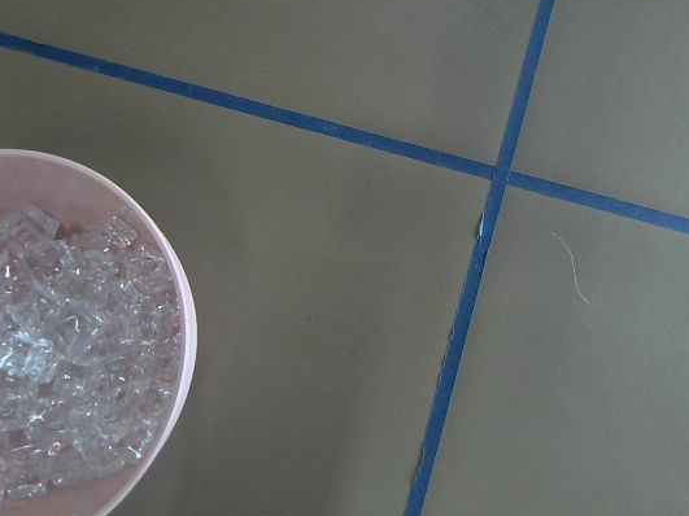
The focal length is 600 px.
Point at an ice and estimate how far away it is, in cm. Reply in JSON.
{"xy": [86, 342], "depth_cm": 33.7}
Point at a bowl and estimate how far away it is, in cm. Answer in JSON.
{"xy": [77, 196], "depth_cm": 34.0}
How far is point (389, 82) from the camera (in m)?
0.415
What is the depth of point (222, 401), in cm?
37.6
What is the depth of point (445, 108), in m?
0.412
